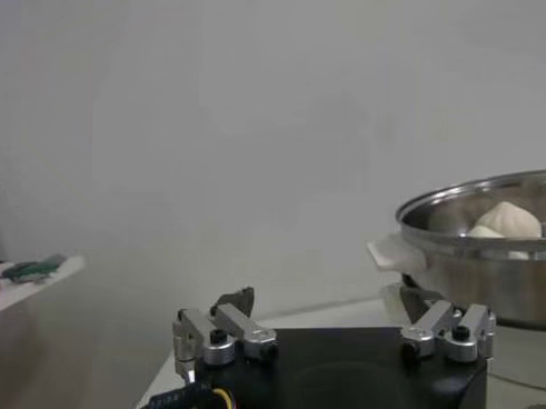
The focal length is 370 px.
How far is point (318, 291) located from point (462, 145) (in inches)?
15.22

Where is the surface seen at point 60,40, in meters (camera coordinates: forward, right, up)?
(0.681, -0.372, 0.288)

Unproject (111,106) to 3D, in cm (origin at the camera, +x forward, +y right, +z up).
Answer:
(69.2, -29.0, 17.8)

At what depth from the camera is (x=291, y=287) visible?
721 millimetres

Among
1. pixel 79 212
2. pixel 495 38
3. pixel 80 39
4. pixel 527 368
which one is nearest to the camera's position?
pixel 527 368

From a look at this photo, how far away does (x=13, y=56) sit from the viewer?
69.6 centimetres

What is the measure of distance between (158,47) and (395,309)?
1.913ft

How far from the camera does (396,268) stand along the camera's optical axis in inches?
13.22

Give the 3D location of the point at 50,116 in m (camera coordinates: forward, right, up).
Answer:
(0.710, -0.405, 0.162)

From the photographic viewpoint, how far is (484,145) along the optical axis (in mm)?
626

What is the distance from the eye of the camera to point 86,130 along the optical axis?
70.7 cm

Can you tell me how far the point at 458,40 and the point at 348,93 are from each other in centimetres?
20.9

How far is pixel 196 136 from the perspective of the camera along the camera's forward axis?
2.246 feet

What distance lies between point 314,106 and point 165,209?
1.117 feet

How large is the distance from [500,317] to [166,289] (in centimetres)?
62.5

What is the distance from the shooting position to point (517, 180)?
46.2 centimetres

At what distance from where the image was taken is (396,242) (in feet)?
1.209

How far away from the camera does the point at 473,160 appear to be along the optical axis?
0.634 meters

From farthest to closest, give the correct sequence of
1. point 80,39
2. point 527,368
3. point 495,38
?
point 80,39 → point 495,38 → point 527,368

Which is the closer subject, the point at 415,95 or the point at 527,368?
the point at 527,368

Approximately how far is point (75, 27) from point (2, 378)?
0.732 m

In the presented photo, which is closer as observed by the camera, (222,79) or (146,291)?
(222,79)

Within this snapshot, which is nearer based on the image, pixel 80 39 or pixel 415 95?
pixel 415 95
